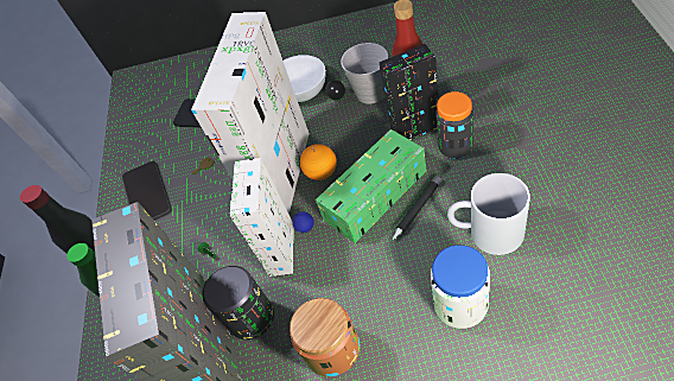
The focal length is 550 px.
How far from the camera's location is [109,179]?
44.44 inches

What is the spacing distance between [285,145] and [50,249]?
4.847 ft

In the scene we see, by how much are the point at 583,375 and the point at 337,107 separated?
0.677m

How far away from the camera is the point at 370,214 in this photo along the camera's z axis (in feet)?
2.996

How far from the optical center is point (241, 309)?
781 mm

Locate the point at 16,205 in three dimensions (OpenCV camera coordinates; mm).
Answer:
(-1224, 62, 2246)

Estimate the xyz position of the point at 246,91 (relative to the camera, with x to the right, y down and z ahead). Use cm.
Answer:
(-12.8, -14.1, 81.2)

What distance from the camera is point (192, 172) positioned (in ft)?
3.583

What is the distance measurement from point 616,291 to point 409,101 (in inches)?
18.02

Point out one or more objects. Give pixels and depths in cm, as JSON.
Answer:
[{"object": "ball", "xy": [303, 222], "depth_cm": 93.1}, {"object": "box", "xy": [411, 91], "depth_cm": 94.6}, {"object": "bowl", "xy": [305, 76], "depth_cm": 118.7}]

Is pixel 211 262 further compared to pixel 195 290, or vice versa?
pixel 211 262

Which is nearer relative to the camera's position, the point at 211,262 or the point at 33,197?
the point at 33,197

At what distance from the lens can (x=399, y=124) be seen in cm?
99.3

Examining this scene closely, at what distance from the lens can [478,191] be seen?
0.842m

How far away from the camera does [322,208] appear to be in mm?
920

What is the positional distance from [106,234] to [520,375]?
568mm

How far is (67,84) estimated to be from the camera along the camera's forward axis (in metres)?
2.652
